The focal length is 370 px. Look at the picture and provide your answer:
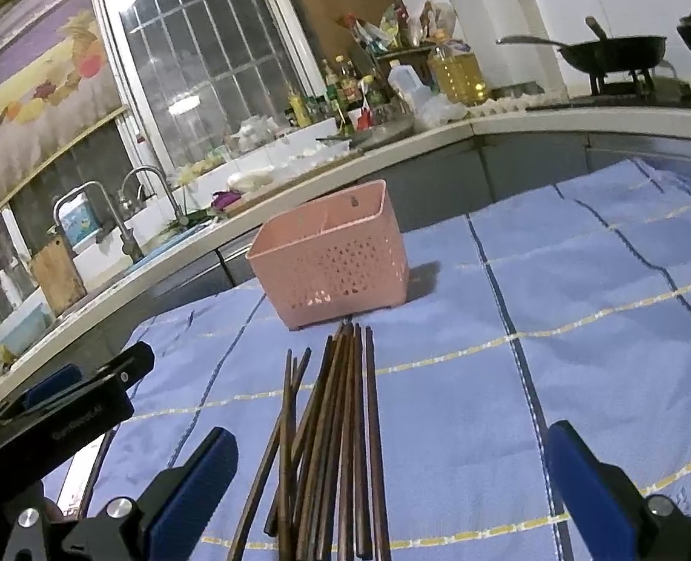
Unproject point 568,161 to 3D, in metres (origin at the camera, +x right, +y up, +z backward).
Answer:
(0.474, 0.279, -0.685)

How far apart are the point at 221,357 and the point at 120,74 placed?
1394 millimetres

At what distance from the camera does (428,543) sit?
168 mm

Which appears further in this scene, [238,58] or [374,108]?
[238,58]

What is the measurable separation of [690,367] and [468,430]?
169 mm

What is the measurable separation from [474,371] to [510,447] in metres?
0.078

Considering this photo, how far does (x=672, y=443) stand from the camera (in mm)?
137

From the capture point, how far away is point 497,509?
168 millimetres

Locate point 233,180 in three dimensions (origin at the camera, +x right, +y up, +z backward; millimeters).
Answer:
(-383, 346, -1201)

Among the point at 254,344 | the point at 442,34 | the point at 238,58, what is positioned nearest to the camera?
the point at 254,344

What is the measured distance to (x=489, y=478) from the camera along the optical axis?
0.187 meters

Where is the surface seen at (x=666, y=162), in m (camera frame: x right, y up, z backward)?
(0.535, 0.230, -0.441)

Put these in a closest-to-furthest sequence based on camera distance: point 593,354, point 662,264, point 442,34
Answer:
point 593,354, point 662,264, point 442,34

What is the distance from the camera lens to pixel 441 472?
20.5cm

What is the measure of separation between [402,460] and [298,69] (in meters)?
1.525

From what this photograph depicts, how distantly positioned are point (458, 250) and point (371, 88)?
3.251 ft

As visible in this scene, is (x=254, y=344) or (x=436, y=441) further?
(x=254, y=344)

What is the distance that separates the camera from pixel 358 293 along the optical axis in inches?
15.77

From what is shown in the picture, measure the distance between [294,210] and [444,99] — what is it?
2.762 feet

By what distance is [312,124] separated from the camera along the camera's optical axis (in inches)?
52.82

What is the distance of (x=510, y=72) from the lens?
3.786 feet

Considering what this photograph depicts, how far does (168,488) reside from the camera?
7.5cm
